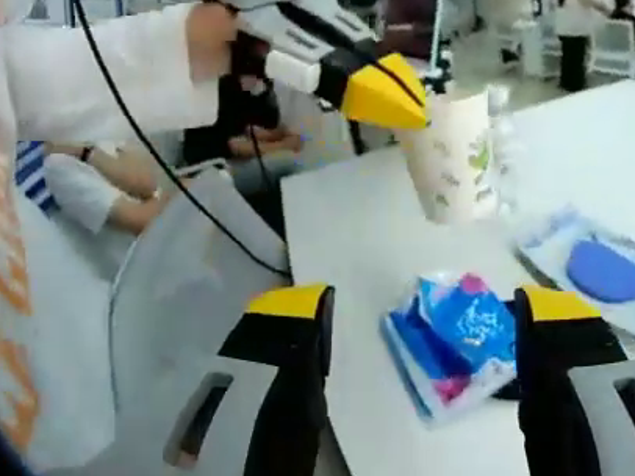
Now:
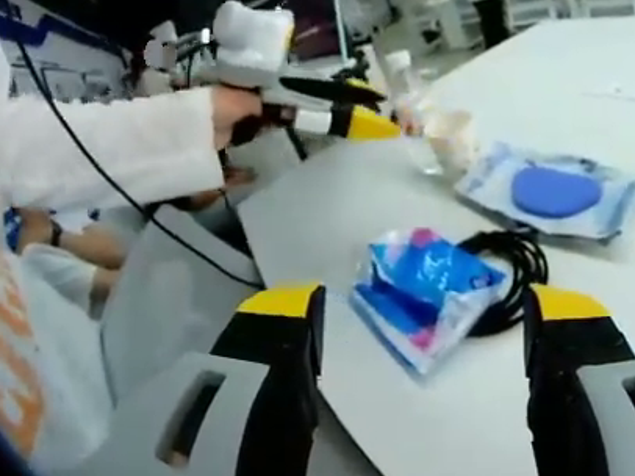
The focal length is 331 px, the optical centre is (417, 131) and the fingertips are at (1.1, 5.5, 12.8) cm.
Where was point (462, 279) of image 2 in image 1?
[501, 341]
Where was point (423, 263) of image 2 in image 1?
[466, 313]
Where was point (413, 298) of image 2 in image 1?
[450, 347]
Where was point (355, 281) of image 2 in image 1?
[391, 307]
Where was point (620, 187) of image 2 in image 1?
out of view
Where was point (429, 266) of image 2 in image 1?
[472, 318]
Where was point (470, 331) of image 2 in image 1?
[494, 392]
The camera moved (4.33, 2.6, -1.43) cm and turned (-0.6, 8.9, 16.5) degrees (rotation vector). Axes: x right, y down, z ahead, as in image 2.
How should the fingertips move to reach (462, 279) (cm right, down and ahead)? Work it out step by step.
Match in image 1: (501, 341)
Lens distortion: too large to triangulate
Depth ≈ 25.7 cm
Right of the camera ≈ 3.8 cm
Down from the camera ≈ 12.5 cm
From the fingertips = (right, down, depth) - fingertips = (3.8, 12.5, 25.7) - (1.1, 5.5, 12.8) = (2.7, 7.0, 12.9) cm
Is that point where the fingertips would close? no
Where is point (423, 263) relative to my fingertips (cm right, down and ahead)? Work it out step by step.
Match in image 1: (466, 313)
Lens distortion: too large to triangulate
Depth ≈ 28.9 cm
Right of the camera ≈ 0.5 cm
Down from the camera ≈ 12.3 cm
From the fingertips = (right, down, depth) - fingertips = (0.5, 12.3, 28.9) - (1.1, 5.5, 12.8) = (-0.6, 6.8, 16.1) cm
Is that point where the fingertips would close? no
